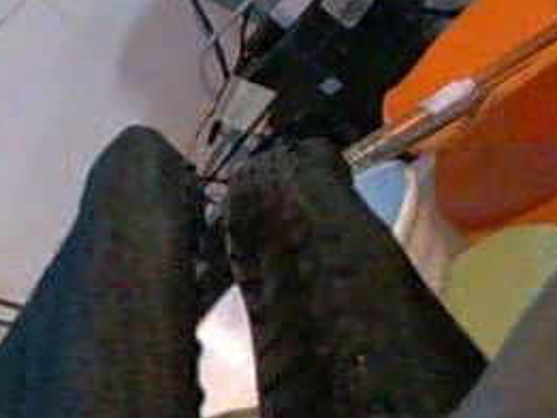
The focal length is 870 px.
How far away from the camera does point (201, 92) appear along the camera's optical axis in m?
0.841

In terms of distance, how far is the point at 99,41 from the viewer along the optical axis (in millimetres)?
814

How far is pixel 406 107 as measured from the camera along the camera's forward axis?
0.405 metres

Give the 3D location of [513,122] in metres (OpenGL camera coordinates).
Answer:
(0.077, 0.030, -0.298)

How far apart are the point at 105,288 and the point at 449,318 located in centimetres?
3.1

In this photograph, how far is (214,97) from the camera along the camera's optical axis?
33.26 inches

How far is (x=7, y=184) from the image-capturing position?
0.773 m

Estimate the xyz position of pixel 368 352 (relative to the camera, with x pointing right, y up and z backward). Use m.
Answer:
(0.007, -0.012, -0.073)

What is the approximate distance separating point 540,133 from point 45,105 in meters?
0.580

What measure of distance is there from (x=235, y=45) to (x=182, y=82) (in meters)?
0.064

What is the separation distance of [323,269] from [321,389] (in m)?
0.010

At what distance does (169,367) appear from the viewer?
0.071 m

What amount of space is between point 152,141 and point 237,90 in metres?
0.617

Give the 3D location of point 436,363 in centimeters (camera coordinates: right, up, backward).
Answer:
(1.3, -1.3, -7.5)

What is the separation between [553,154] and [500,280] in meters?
0.051

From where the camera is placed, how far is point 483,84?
354 millimetres

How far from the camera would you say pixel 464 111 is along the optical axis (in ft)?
1.143

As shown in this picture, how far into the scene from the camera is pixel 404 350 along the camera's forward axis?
0.074 metres
